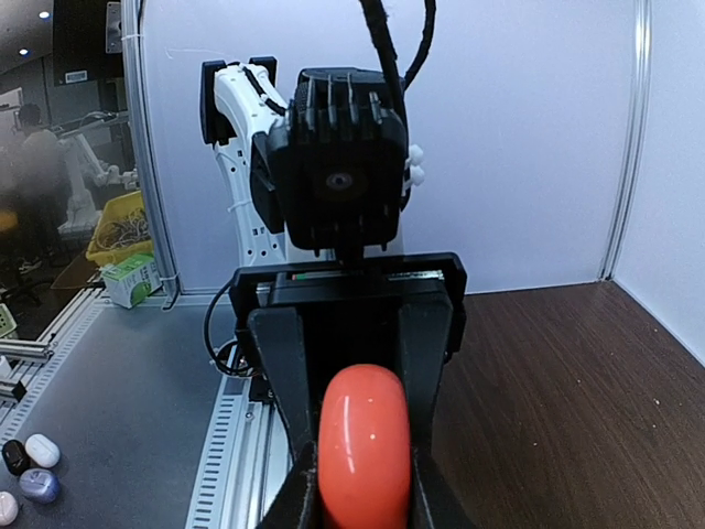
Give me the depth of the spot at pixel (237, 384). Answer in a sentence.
The spot at pixel (237, 384) lies at roughly 51.1 cm from the camera.
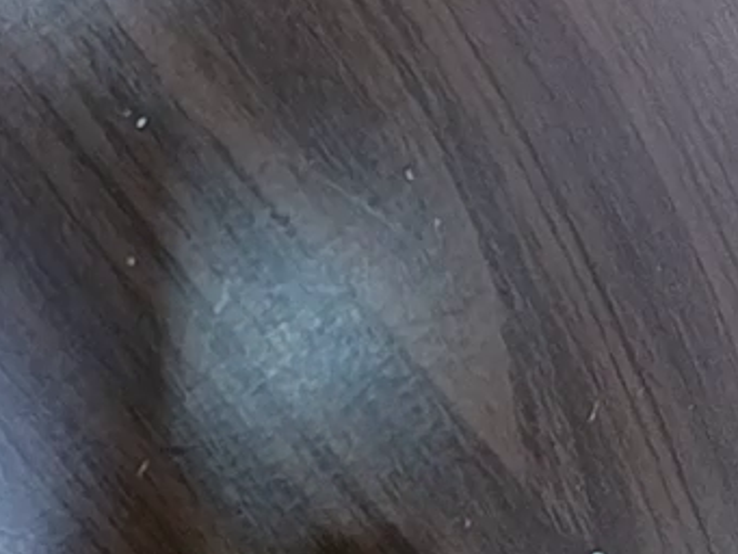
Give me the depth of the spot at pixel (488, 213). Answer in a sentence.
The spot at pixel (488, 213) lies at roughly 12.9 cm from the camera.
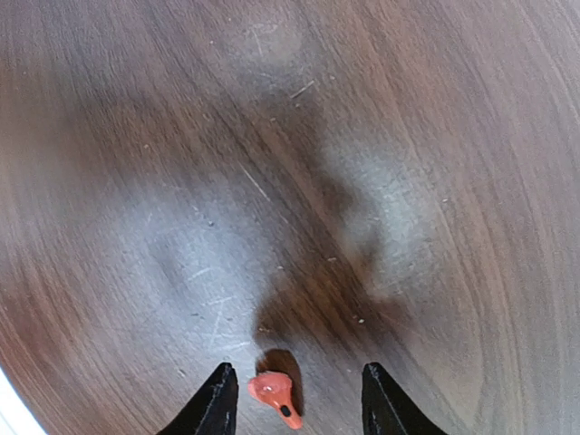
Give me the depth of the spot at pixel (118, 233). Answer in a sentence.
The spot at pixel (118, 233) lies at roughly 10.9 cm from the camera.
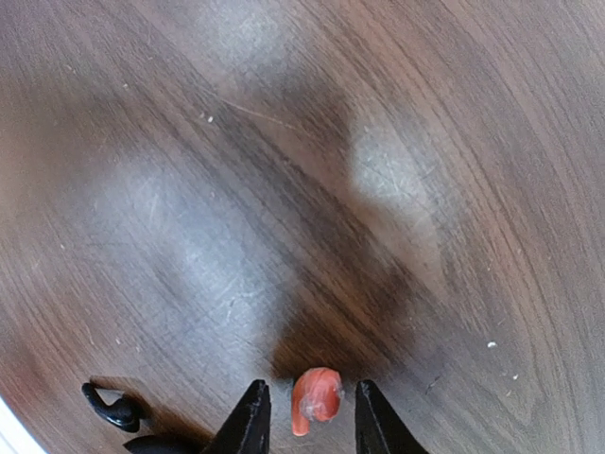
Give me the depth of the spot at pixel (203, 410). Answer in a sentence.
The spot at pixel (203, 410) lies at roughly 10.7 cm from the camera.
